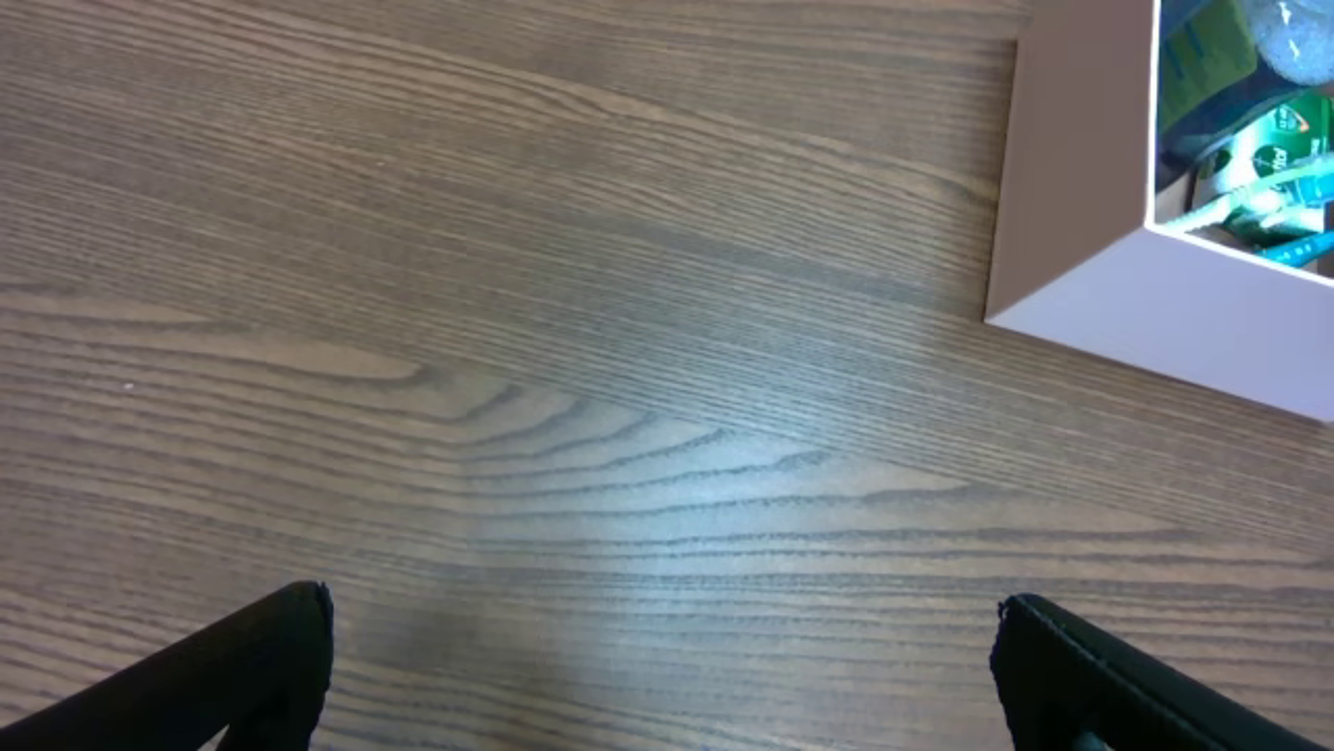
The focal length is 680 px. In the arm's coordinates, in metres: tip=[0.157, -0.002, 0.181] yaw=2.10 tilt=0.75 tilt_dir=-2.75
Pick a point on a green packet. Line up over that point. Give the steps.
Green packet: pixel (1285, 136)
Where the gripper would land: (603, 588)
Error right in the image ≈ 0.346 m
Error up in the image ≈ 0.229 m
Image right, in the arm's axes = (cos(yaw), sin(yaw)) = (cos(2.10), sin(2.10)) = (-0.505, 0.863)
Image up, in the arm's axes = (-sin(yaw), cos(yaw)) = (-0.863, -0.505)
Move = error right * image right + error up * image up = 0.346 * (-0.505, 0.863) + 0.229 * (-0.863, -0.505) = (-0.372, 0.183) m
New position = tip + move = (0.157, -0.002) + (-0.372, 0.183) = (-0.215, 0.181) m
Distance to move = sqrt((-0.372)^2 + 0.183^2) = 0.415 m
Lined up before the move (within 0.02 m)? 0.415 >= 0.02, so no
